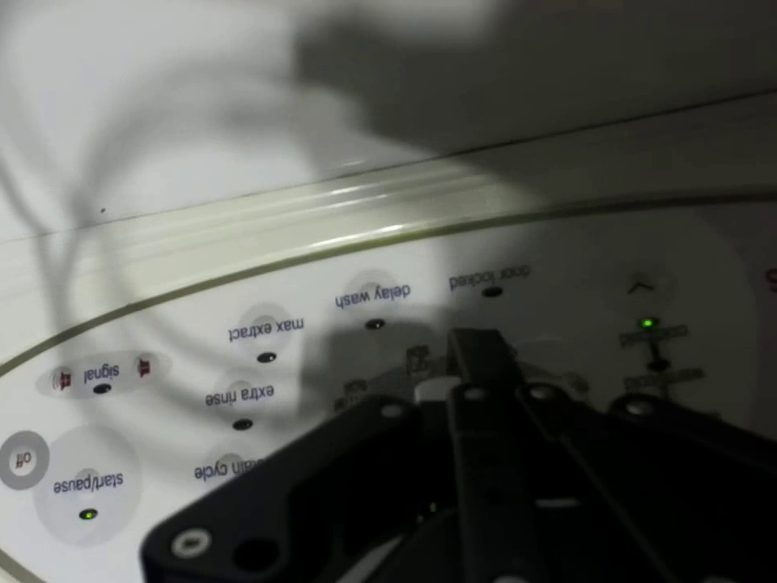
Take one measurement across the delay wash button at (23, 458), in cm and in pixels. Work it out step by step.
True span ≈ 1.8 cm
Edge pixels: (23, 431), (23, 489)
Span in the image = 489 - 431 = 58 px
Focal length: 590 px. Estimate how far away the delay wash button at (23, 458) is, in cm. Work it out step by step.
Depth = focal length · true span / span in the image = 590 · 1.8 / 58 = 18.3 cm
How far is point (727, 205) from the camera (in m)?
0.179
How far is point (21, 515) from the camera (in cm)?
18.8
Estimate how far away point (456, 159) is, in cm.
19.4
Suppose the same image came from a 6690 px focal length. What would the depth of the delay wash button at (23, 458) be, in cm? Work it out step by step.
Depth = focal length · true span / span in the image = 6690 · 1.8 / 58 = 207.6 cm
